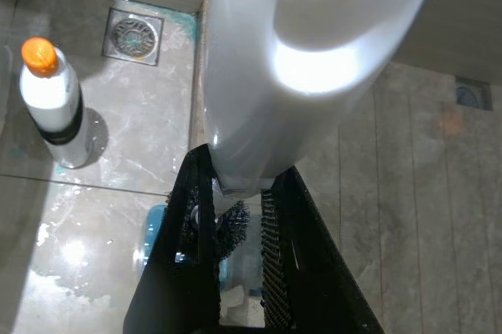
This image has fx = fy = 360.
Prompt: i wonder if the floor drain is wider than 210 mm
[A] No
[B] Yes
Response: A

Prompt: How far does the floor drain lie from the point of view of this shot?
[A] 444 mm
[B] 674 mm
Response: B

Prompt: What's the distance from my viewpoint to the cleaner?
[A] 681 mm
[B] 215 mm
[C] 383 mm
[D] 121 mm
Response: C

